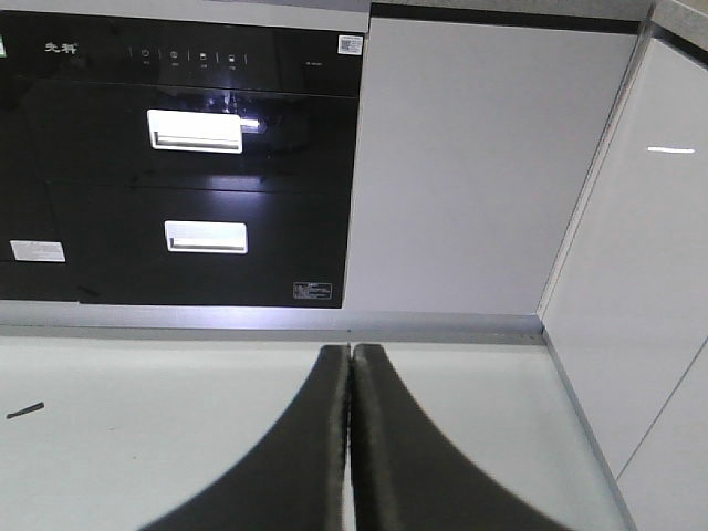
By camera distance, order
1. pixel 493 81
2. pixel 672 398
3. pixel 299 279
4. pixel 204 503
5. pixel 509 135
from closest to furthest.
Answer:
pixel 204 503
pixel 672 398
pixel 493 81
pixel 509 135
pixel 299 279

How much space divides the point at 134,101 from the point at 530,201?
790 millimetres

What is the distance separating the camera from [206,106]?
3.224 ft

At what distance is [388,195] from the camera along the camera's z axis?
1.113m

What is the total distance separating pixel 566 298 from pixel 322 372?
121.2cm

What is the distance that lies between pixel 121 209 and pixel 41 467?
20.26 inches

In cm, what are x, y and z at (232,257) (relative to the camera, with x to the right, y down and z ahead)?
(-26.5, 2.0, 119.4)

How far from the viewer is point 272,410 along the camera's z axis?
3.887 feet

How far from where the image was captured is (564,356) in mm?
1221

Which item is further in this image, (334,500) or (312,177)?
(312,177)

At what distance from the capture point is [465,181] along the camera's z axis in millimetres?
1102

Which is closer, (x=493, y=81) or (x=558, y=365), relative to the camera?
(x=493, y=81)

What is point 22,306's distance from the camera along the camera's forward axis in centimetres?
125.5

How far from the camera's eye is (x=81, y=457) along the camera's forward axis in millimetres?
1067

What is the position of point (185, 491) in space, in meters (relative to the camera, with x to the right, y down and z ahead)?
(-0.316, 0.456, 1.028)

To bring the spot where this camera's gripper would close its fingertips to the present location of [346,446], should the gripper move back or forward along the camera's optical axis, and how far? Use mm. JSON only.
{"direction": "back", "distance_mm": 25}

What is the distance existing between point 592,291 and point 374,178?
19.39 inches

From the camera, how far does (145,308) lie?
1276 millimetres

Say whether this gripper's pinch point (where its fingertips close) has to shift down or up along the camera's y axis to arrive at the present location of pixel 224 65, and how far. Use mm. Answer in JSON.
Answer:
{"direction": "up", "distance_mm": 343}

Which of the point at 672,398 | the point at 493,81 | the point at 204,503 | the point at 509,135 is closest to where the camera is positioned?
the point at 204,503

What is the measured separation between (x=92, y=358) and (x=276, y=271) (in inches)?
18.61

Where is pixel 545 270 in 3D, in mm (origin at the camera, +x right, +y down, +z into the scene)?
(440, 52, 1259)

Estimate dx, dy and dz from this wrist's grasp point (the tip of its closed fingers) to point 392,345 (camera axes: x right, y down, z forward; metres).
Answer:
(0.094, 0.213, 1.235)

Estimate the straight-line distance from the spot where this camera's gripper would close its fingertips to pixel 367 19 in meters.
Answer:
0.884

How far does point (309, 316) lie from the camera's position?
4.340ft

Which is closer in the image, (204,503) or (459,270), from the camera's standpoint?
(204,503)

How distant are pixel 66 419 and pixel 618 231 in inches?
45.26
